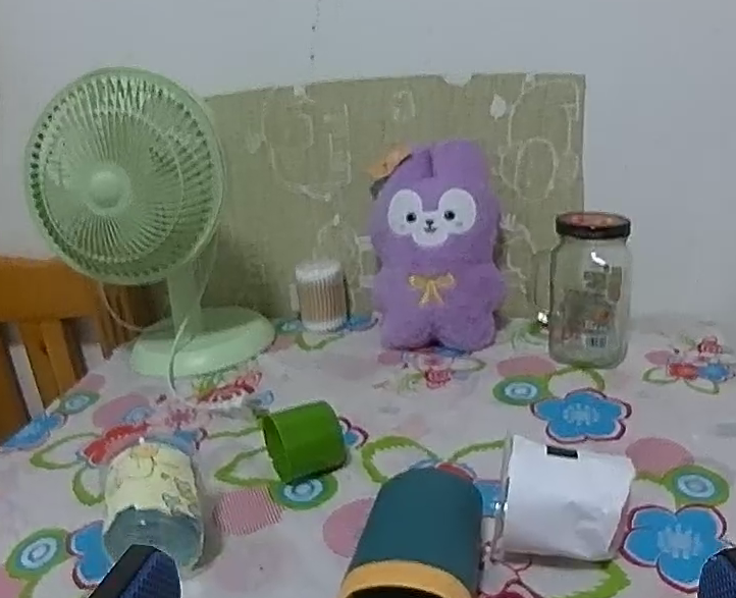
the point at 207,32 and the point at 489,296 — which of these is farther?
the point at 207,32

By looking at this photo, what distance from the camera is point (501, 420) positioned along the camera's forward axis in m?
0.501

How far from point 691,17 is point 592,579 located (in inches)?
23.31

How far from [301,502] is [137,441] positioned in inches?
7.55

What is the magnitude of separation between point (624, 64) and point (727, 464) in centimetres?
44.1

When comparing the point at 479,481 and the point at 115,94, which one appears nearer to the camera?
the point at 479,481

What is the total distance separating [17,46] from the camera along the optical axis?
0.751m

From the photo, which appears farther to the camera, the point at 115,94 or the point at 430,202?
the point at 430,202

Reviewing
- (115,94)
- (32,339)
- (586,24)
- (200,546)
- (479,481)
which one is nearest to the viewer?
(200,546)

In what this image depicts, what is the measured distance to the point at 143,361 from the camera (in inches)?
26.40

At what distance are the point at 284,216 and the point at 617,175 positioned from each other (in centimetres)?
39.0

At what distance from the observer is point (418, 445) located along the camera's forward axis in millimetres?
468

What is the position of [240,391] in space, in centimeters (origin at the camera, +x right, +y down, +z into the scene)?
(-12.6, 8.8, 60.1)

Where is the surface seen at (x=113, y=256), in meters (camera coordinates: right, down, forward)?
(-0.250, -0.046, 0.582)

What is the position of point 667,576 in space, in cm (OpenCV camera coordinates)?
(17.0, 15.7, 30.5)

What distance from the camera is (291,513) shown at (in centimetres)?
40.7

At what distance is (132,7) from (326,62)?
277 millimetres

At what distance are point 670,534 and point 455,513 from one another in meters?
0.148

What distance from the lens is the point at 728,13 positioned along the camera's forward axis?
22.31 inches

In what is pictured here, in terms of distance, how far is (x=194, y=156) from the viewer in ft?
1.818

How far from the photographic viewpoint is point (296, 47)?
27.04 inches

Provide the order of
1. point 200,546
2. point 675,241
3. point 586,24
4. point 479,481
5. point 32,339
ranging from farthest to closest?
point 32,339 > point 675,241 > point 586,24 > point 479,481 > point 200,546

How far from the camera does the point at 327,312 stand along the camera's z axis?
0.734 meters
